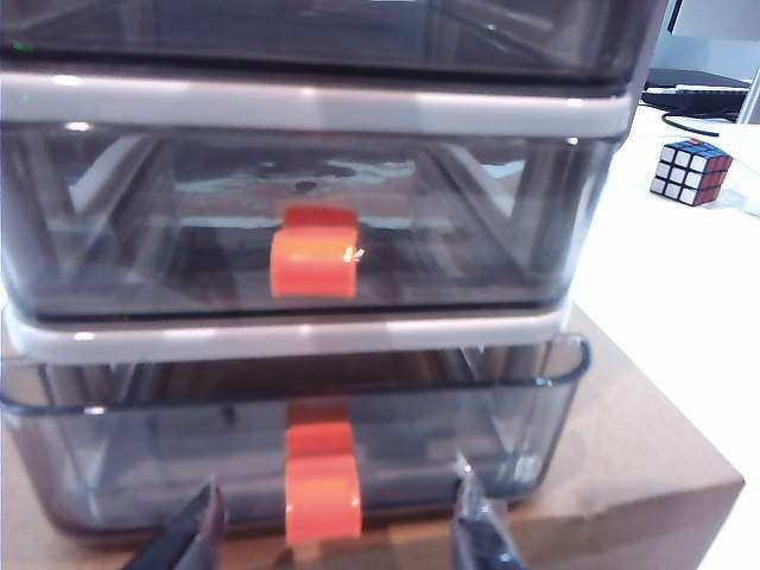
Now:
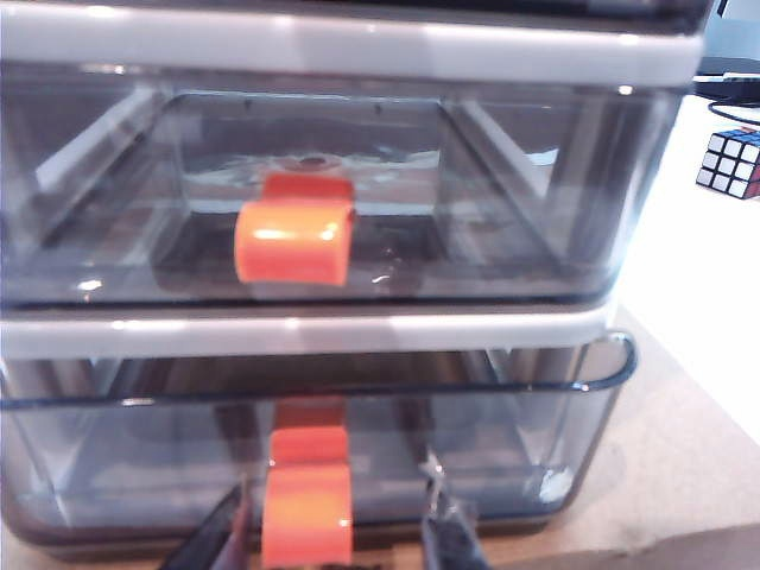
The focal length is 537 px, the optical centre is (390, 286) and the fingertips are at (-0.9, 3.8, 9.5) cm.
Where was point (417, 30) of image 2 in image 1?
[411, 98]
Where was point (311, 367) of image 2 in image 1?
[303, 368]
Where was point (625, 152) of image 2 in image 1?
[573, 186]
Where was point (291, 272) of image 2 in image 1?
[315, 287]
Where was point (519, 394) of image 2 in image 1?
[494, 390]
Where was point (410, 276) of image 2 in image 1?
[402, 288]
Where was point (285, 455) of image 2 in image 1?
[300, 448]
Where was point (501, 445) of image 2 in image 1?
[479, 435]
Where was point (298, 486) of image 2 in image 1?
[313, 475]
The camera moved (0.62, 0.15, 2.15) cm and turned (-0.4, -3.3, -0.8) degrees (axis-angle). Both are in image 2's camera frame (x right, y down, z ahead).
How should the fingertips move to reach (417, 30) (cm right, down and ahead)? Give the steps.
Same point in image 1: (411, 98)
Lens distortion: small
Corrected for the turn = (411, 98) rotated by (0.4, 3.3, 0.8) degrees = (445, 94)
Parallax in y = 94 − 30 = 64 px
Pixels from centre = 94 − 286 = -192 px
Depth = (focal length × move down − pixels from centre × move ahead) ÷ parallax = (537 × 0.15 − (-192) × 2.15) ÷ 64 = (80.55 − (-412.8)) ÷ 64 = 493.35 ÷ 64 = 7.7 cm
Right of the camera = (x − centre x) × depth ÷ focal length = (417 − 390) × 7.7 ÷ 537 = 0.4 cm
Down from the camera = (y − centre y) × depth ÷ focal length = (30 − 286) × 7.7 ÷ 537 = -3.7 cm
Offset = (right, down, depth) − fingertips = (0.4, -3.7, 7.7) − (-0.9, 3.8, 9.5) = (1.3, -7.5, -1.8) cm
Would closing now pinch that exact spot? no
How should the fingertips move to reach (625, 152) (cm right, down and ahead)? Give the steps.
Same point in image 1: (573, 186)
Lens distortion: small
Corrected for the turn = (573, 186) rotated by (0.4, 3.3, 0.8) degrees = (610, 183)
Parallax in y = 183 − 152 = 31 px
Pixels from centre = 183 − 286 = -103 px
Depth = (focal length × move down − pixels from centre × move ahead) ÷ parallax = (537 × 0.15 − (-103) × 2.15) ÷ 31 = (80.55 − (-221.45)) ÷ 31 = 302 ÷ 31 = 9.7 cm
Right of the camera = (x − centre x) × depth ÷ focal length = (625 − 390) × 9.7 ÷ 537 = 4.2 cm
Down from the camera = (y − centre y) × depth ÷ focal length = (152 − 286) × 9.7 ÷ 537 = -2.4 cm
Offset = (right, down, depth) − fingertips = (4.2, -2.4, 9.7) − (-0.9, 3.8, 9.5) = (5.1, -6.2, 0.2) cm
Would closing now pinch that exact spot? no
